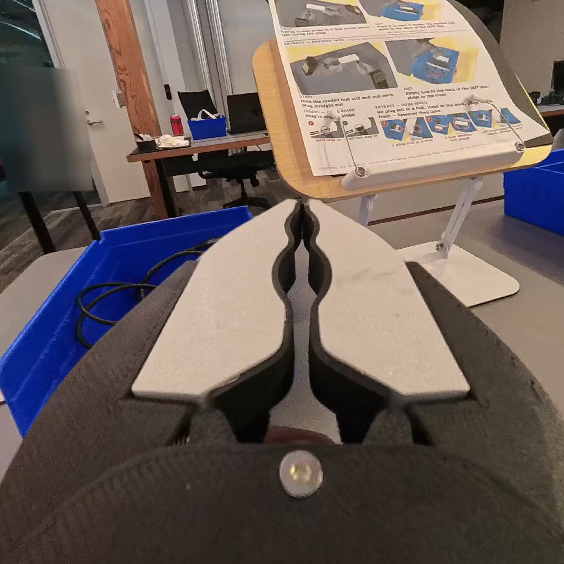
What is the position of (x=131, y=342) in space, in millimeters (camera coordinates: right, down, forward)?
(-31, 11, 77)

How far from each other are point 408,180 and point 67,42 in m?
4.245

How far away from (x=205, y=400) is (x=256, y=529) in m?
0.023

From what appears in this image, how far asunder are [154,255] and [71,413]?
487 millimetres

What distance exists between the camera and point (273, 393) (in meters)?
0.077

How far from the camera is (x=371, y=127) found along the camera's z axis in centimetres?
37.0

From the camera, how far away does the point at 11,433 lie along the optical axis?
36.1 centimetres

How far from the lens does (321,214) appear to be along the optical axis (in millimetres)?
112

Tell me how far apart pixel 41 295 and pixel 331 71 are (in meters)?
0.560

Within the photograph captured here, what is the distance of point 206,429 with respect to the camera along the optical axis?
0.062m

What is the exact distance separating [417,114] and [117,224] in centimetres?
349.1

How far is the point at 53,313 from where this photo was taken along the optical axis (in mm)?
351

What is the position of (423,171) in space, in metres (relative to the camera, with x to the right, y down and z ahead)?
(0.152, -0.119, 0.347)

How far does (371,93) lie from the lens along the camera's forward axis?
38.1cm

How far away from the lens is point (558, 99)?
2.159 metres

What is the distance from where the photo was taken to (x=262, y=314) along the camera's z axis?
0.267ft

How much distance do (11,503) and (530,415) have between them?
0.267 ft

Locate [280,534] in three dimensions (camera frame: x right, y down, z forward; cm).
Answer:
(0.0, 3.1, 4.9)
